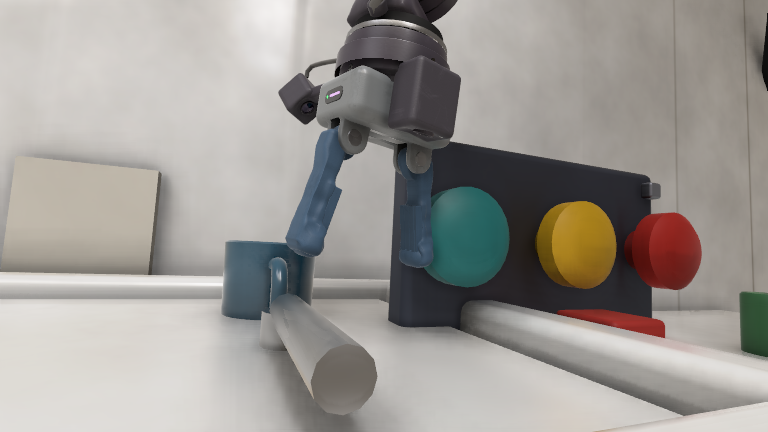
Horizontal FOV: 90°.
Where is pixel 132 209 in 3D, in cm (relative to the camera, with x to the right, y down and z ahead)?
(-26.2, -0.7, 40.4)

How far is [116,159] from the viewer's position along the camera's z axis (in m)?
0.418

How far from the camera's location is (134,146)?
1.395 ft

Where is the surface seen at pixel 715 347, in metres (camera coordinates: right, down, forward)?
(0.361, 0.143, 0.422)

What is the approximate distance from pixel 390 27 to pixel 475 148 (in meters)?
0.143

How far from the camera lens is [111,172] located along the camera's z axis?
0.399 metres

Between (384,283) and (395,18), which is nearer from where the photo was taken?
(395,18)

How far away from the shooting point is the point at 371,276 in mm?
517

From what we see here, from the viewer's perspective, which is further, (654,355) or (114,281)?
(114,281)

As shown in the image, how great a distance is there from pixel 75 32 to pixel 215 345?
40.7 centimetres

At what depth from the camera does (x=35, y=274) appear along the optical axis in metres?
0.340

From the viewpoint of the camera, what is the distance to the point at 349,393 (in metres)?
0.112

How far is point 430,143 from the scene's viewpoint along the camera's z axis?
0.768 ft

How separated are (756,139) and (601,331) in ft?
3.367

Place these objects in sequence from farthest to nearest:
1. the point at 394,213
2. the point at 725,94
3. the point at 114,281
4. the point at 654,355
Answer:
the point at 725,94 > the point at 114,281 > the point at 394,213 > the point at 654,355

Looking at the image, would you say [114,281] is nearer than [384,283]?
Yes

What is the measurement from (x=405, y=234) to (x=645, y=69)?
76.2 cm

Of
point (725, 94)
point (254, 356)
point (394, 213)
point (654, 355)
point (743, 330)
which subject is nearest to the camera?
point (654, 355)

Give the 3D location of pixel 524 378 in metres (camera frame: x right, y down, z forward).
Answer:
(0.066, 0.076, 0.182)

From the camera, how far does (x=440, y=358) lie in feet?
0.685

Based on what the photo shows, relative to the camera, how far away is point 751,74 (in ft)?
2.920

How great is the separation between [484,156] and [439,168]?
0.045m

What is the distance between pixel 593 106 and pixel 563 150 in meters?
0.114
